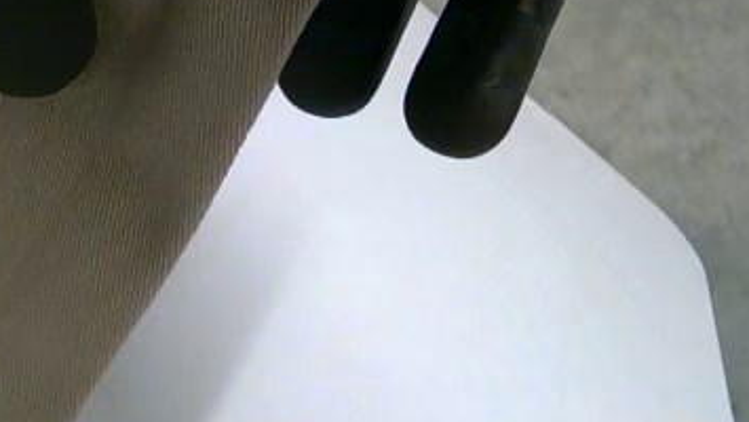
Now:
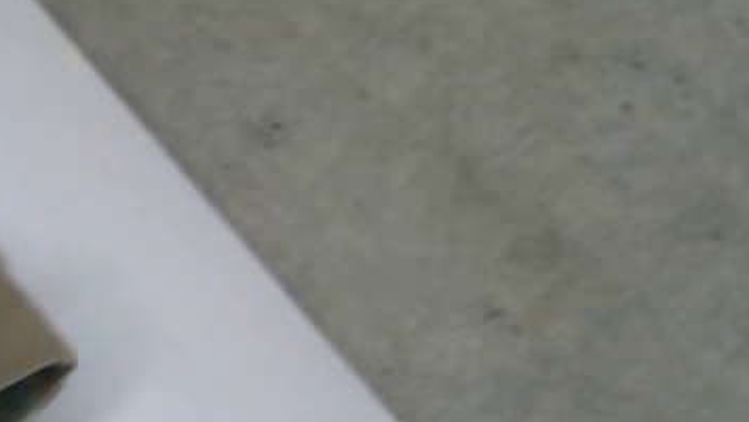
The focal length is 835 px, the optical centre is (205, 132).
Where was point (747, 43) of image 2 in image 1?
out of view
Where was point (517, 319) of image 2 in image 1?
out of view
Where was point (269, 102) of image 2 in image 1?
out of view
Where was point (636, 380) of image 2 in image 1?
out of view
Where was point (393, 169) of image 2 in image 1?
out of view
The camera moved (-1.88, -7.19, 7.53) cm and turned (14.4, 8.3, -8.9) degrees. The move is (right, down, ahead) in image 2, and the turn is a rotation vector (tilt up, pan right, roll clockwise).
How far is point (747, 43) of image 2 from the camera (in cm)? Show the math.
Same point in image 1: out of view, so can't triangulate
Depth by eye ≈ 51.4 cm
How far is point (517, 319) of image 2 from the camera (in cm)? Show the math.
Same point in image 1: out of view, so can't triangulate
Depth by eye ≈ 57.4 cm
